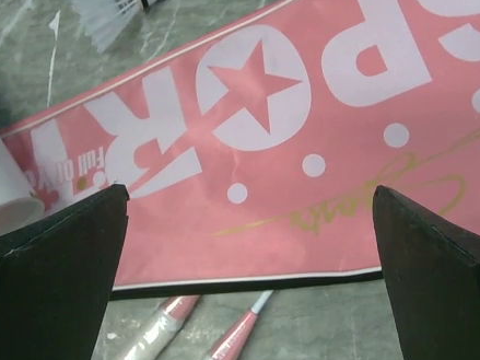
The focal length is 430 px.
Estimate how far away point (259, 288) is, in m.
0.32
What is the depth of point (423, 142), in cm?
32.2
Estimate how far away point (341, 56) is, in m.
0.34
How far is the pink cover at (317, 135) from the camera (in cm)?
33.7
